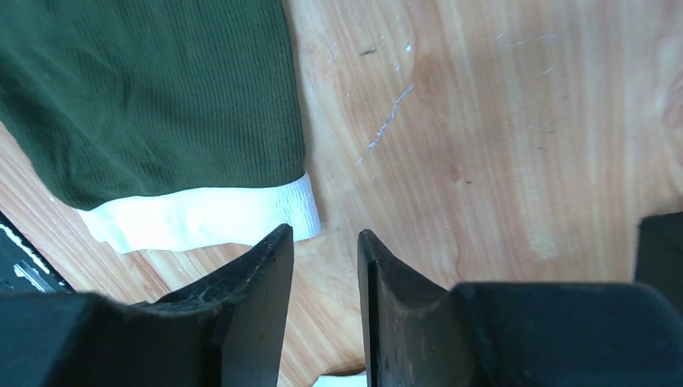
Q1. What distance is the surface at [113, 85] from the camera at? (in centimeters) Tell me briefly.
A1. The range from the camera to the surface at [113, 85] is 15.3 centimeters.

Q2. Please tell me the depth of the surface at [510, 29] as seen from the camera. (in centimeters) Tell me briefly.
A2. The distance from the camera to the surface at [510, 29] is 14.0 centimeters.

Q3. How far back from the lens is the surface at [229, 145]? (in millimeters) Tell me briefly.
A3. The surface at [229, 145] has a depth from the camera of 158 millimeters.

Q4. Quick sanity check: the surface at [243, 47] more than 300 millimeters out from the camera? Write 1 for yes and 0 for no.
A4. 0

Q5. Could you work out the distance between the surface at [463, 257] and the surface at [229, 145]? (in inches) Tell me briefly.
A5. The distance of the surface at [463, 257] from the surface at [229, 145] is about 5.4 inches.

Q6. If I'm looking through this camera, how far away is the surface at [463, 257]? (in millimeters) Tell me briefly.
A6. The surface at [463, 257] lies at roughly 193 millimeters from the camera.

